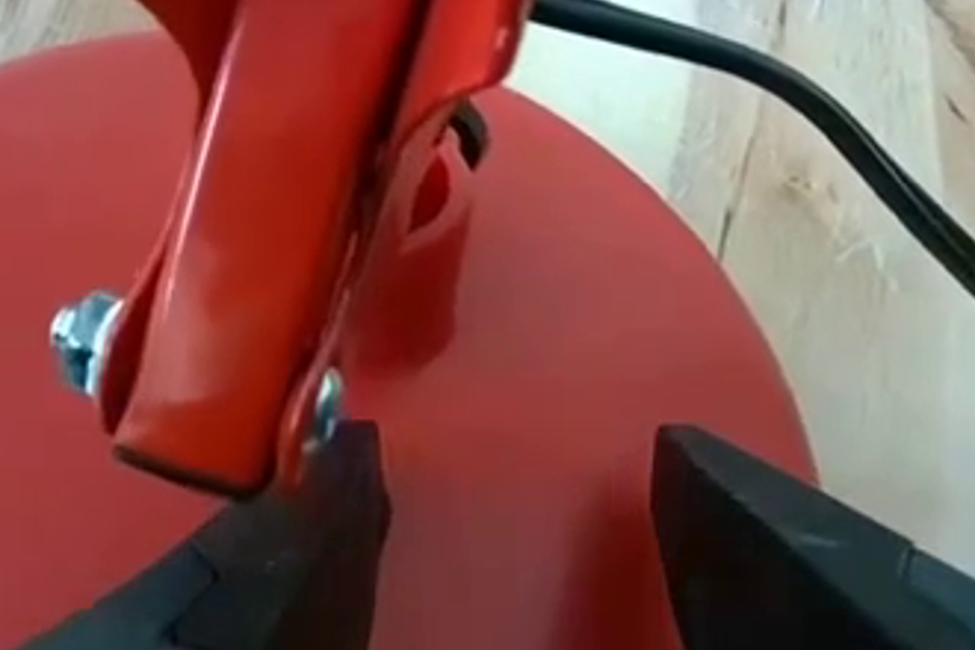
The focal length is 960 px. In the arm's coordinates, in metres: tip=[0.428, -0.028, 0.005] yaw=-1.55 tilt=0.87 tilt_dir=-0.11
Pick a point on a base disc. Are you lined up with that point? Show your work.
Base disc: pixel (545, 409)
Spot straight below the gripper: (506, 484)
Offset right in the image ≈ 0.005 m
Offset up in the image ≈ 0.011 m
Image right, in the arm's axes = (cos(yaw), sin(yaw)) = (cos(-1.55), sin(-1.55)) = (0.021, -1.000)
Image up, in the arm's axes = (-sin(yaw), cos(yaw)) = (1.000, 0.021)
Move = offset right × image right + offset up × image up = 0.005 × (0.021, -1.000) + 0.011 × (1.000, 0.021) = (0.011, -0.005) m
Target = tip + move = (0.428, -0.028) + (0.011, -0.005) = (0.439, -0.033) m
Length of the move = √(0.011² + (-0.005)²) = 0.012 m
Lined up (within 0.02 m)? 0.012 < 0.02, so yes
